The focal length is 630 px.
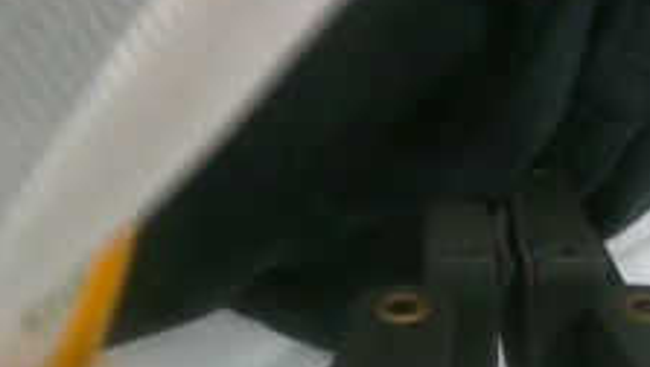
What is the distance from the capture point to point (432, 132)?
87mm

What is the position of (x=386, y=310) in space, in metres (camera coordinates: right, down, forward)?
(0.007, 0.014, 0.070)

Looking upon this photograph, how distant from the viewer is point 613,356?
0.06 metres

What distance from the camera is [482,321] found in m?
0.07

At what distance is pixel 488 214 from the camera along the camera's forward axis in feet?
0.28

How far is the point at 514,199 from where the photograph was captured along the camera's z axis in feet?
0.28

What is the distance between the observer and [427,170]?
0.09 m

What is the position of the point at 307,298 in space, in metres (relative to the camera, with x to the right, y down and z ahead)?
(-0.002, 0.019, 0.106)

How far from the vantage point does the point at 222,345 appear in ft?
0.44

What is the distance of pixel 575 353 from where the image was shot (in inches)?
2.80

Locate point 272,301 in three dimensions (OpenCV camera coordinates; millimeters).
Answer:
(-8, 20, 111)

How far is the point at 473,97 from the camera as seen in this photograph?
0.09 m
